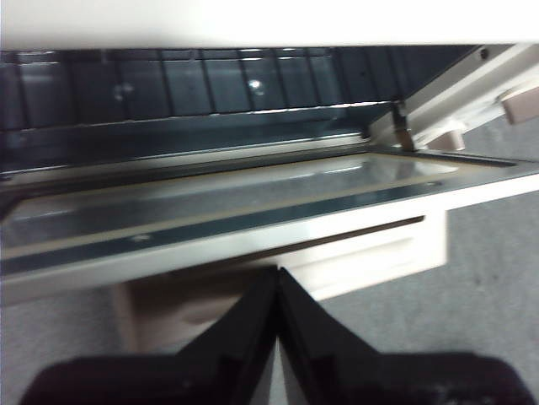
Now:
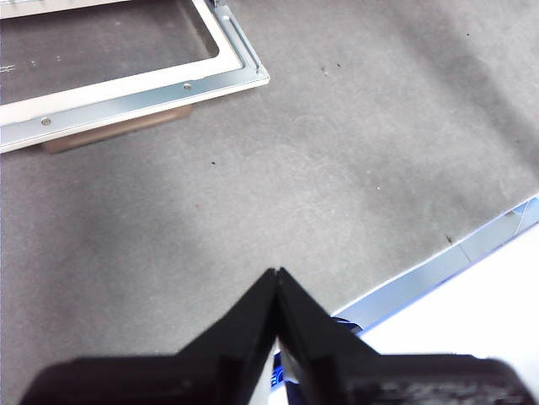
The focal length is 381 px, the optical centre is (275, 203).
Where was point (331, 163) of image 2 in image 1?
out of view
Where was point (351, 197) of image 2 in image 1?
out of view
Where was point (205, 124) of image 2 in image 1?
hidden
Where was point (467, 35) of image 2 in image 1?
out of view
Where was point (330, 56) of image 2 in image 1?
[489, 269]
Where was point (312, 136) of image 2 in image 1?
hidden
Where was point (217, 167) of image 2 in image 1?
out of view
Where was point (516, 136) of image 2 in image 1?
out of view
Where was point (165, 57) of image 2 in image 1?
hidden
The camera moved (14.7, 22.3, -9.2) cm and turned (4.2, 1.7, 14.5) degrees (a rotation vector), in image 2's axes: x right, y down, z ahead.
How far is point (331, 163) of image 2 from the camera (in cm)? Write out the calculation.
Match in image 1: out of view, so can't triangulate
Depth ~ 42.2 cm
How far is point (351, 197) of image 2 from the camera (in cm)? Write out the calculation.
Match in image 1: out of view, so can't triangulate
Depth ~ 41.3 cm
